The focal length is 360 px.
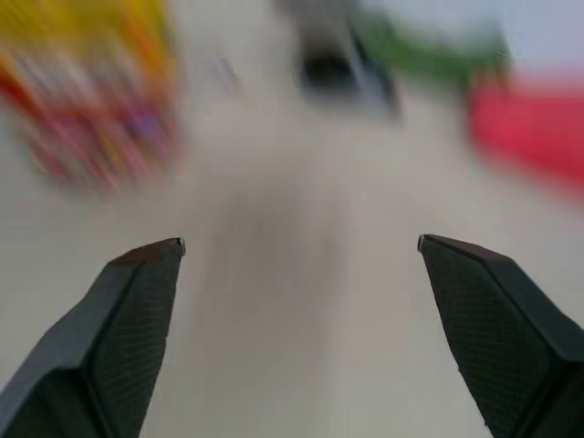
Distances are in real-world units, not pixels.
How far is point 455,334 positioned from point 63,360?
80 mm

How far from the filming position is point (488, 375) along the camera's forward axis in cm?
7.0

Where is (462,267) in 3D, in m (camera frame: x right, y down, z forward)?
(0.039, 0.011, 0.080)

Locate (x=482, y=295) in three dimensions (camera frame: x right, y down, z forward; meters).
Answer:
(0.039, 0.016, 0.072)

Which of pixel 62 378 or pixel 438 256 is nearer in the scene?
pixel 62 378

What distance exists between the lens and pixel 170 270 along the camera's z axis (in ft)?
0.30

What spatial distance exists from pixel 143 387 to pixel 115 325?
0.02 m

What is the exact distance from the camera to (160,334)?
0.275ft

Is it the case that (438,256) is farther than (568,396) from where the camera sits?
Yes

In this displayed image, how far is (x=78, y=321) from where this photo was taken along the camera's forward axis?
0.06m

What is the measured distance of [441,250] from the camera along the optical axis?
9.1 cm

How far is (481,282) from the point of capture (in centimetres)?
7.3

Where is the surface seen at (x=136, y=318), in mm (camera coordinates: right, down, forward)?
(-30, 20, 70)

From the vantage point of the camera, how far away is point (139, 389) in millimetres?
72

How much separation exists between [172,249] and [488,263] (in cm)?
7.5

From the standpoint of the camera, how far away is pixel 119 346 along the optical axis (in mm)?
63

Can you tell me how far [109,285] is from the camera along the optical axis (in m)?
0.07
